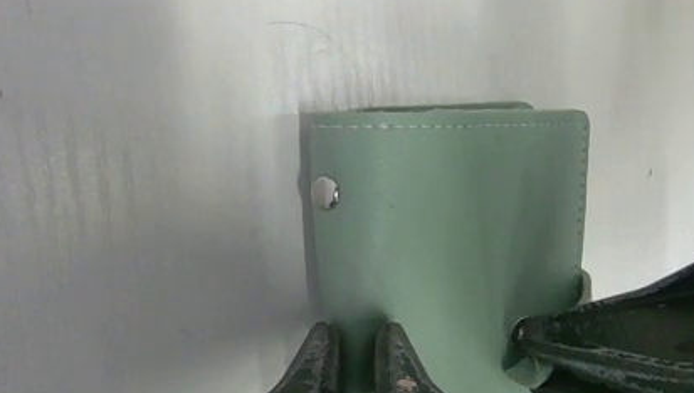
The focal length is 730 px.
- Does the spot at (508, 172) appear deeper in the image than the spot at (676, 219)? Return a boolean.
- False
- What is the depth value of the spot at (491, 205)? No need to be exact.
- 0.16 m.
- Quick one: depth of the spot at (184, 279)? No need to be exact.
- 0.14 m.
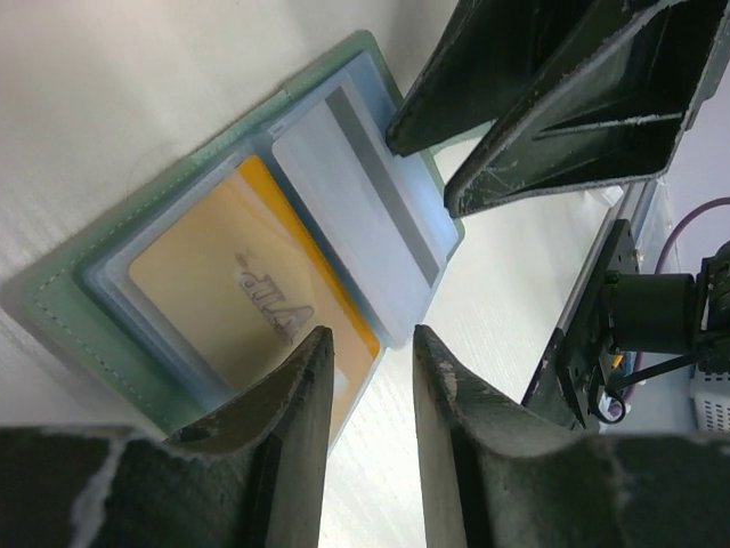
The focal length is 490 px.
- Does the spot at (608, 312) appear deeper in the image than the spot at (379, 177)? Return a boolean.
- True
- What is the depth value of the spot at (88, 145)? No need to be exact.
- 0.12 m.
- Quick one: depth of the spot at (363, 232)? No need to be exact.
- 0.18 m.
